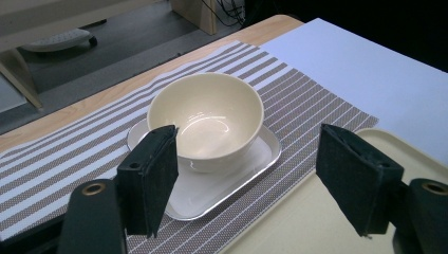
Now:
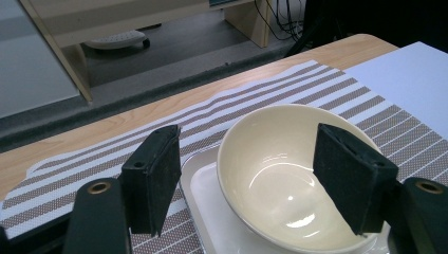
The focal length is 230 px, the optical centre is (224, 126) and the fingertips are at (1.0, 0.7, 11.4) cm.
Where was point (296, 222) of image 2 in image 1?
[215, 156]
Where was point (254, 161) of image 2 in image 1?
[181, 121]
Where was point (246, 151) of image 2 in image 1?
[173, 113]
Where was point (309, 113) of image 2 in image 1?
[218, 78]
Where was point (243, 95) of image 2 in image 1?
[179, 75]
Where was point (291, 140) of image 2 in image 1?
[207, 100]
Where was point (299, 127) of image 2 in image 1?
[212, 90]
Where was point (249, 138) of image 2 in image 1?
[174, 102]
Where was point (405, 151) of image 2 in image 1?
[294, 103]
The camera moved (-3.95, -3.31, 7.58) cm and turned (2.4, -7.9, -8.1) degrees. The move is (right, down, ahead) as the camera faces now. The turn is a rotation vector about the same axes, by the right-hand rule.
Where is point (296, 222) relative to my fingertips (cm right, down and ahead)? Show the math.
Same point in image 1: (215, 156)
Lens distortion: small
With the camera's turn undone = (215, 156) rotated by (-2.4, 7.9, 8.1) degrees = (242, 167)
Shift in y = 167 - 222 = -55 px
Pixels from centre = 167 - 126 = 41 px
Depth = (focal length * move down - pixels from centre * move ahead) / shift = (230 * (-3.31) - 41 * 7.58) / (-55) = (-761.3 - 310.78) / (-55) = -1072.08 / (-55) = 19.5 cm
Right of the camera = (x - centre x) * depth / focal length = (296 - 224) * 19.5 / 230 = 6.1 cm
Down from the camera = (y - centre y) * depth / focal length = (222 - 126) * 19.5 / 230 = 8.1 cm
Offset = (right, down, depth) - fingertips = (6.1, 8.1, 19.5) - (1.0, 0.7, 11.4) = (5.1, 7.4, 8.1) cm
Is that point where the fingertips would close? no
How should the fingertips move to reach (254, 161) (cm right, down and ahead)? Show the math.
Same point in image 1: (181, 121)
Lens distortion: small
With the camera's turn undone = (181, 121) rotated by (-2.4, 7.9, 8.1) degrees = (214, 127)
Shift in x = 214 - 254 = -40 px
Pixels from centre = 214 - 224 = -10 px
Depth = (focal length * move right - pixels from centre * move ahead) / shift = (230 * (-3.95) - (-10) * 7.58) / (-40) = (-908.5 - (-75.8)) / (-40) = -832.7 / (-40) = 20.8 cm
Right of the camera = (x - centre x) * depth / focal length = (254 - 224) * 20.8 / 230 = 2.7 cm
Down from the camera = (y - centre y) * depth / focal length = (161 - 126) * 20.8 / 230 = 3.2 cm
Offset = (right, down, depth) - fingertips = (2.7, 3.2, 20.8) - (1.0, 0.7, 11.4) = (1.7, 2.5, 9.4) cm
Is that point where the fingertips would close? no
